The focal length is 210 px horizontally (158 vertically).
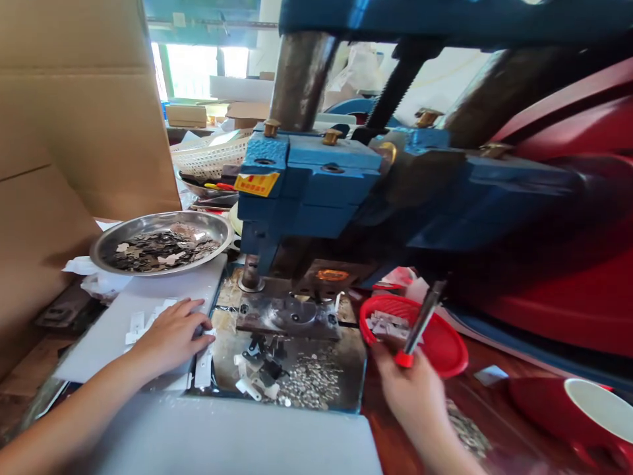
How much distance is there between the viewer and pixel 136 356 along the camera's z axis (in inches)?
7.83

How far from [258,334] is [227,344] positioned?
0.058 meters

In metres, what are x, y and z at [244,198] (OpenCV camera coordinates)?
(-0.045, -0.033, 0.124)

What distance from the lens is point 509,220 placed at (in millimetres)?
167

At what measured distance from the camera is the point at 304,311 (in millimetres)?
355

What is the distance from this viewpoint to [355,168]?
0.430ft

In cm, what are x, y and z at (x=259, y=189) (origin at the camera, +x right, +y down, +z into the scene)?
(-3.3, -3.8, 11.8)

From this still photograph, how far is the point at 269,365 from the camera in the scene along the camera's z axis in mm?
320

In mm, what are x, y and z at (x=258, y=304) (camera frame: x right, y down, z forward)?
(-109, 171, 385)

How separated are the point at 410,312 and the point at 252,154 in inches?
23.60

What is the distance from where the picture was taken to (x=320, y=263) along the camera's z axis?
0.706 feet

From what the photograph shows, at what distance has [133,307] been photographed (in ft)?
0.968

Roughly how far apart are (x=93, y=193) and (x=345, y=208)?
800 mm

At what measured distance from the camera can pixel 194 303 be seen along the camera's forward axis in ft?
1.058

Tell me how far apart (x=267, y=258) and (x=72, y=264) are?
35.1 centimetres

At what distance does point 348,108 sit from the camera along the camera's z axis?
809 millimetres
